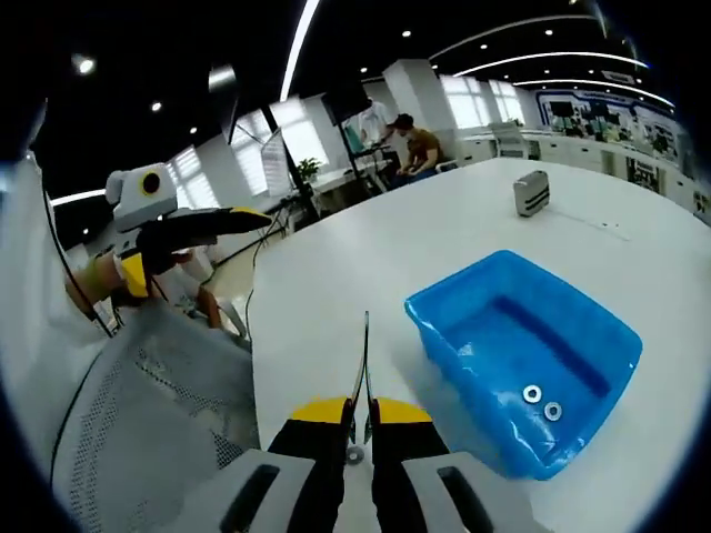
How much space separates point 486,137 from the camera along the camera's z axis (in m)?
2.277

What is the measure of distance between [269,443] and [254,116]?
4.745 meters

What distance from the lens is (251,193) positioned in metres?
3.715

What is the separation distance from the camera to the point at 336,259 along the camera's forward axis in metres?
0.434

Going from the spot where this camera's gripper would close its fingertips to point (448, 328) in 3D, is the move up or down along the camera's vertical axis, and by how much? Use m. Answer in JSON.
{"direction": "up", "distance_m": 0.022}

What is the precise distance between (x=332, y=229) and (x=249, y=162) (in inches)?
157.61

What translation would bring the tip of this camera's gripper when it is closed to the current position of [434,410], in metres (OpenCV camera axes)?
(0.053, 0.032, 0.026)

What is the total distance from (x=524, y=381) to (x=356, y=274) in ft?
0.908

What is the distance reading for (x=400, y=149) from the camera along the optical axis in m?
2.100

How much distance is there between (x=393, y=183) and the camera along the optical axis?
2.057m

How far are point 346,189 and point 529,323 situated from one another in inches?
107.89

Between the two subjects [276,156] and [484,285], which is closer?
[484,285]

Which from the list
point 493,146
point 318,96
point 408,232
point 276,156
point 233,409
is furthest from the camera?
point 318,96

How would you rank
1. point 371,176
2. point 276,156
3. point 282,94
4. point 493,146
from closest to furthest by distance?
1. point 276,156
2. point 371,176
3. point 493,146
4. point 282,94

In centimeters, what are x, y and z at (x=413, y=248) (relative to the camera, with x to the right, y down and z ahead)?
(9.0, -6.0, 37.1)

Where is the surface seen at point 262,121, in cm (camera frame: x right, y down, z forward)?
(-174.4, -297.4, 324.4)

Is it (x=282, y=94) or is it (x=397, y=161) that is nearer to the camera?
(x=397, y=161)

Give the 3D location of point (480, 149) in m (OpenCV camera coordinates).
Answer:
(1.628, -1.815, 2.445)

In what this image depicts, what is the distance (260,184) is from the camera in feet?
12.171

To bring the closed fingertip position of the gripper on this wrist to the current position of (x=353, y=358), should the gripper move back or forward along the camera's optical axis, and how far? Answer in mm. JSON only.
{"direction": "forward", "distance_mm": 99}

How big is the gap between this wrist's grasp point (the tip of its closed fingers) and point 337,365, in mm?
102

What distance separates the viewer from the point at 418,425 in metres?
0.073

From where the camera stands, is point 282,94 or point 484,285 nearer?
point 484,285

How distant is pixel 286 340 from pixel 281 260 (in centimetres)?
30.7

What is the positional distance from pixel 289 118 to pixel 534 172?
177.50 inches

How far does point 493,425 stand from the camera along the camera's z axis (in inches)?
4.00

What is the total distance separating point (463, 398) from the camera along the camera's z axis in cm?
14.3
